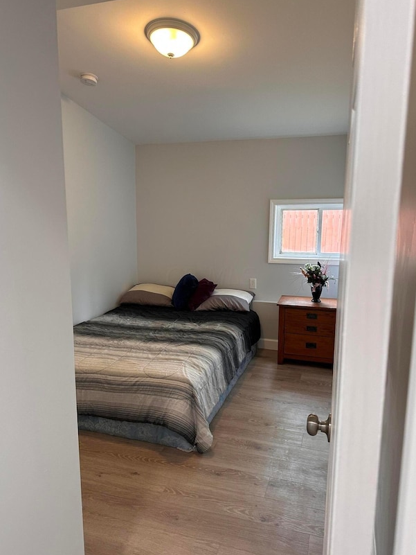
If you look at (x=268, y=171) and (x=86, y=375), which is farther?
(x=268, y=171)

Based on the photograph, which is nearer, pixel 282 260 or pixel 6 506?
pixel 6 506

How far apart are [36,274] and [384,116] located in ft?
3.08

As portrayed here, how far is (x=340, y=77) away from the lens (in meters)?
2.49

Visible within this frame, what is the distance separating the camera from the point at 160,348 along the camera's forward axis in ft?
8.81

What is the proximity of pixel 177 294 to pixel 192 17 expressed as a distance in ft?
8.67

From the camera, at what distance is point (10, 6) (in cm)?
85

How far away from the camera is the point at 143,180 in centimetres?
438

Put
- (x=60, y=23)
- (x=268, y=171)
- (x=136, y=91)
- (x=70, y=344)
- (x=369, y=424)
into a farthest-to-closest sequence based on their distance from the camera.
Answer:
(x=268, y=171)
(x=136, y=91)
(x=60, y=23)
(x=70, y=344)
(x=369, y=424)

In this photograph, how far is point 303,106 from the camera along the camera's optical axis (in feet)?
9.85

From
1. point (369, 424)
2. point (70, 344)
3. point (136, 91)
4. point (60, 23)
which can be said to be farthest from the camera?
point (136, 91)

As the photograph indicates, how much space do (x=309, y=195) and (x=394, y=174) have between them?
3726 millimetres

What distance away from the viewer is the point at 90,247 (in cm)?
351

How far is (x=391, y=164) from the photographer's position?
0.94ft

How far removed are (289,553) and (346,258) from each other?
165 centimetres

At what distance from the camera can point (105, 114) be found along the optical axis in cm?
339

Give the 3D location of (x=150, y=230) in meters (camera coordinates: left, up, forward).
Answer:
(0.74, 0.60, 4.43)

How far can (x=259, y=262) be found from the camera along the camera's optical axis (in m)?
4.05

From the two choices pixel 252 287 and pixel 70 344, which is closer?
pixel 70 344

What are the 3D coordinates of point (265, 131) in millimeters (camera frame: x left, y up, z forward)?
(-616, 1556, 3683)

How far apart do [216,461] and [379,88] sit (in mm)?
2174

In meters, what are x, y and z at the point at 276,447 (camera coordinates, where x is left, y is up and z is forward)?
(-0.44, -1.08, 2.21)

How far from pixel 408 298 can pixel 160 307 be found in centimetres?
369
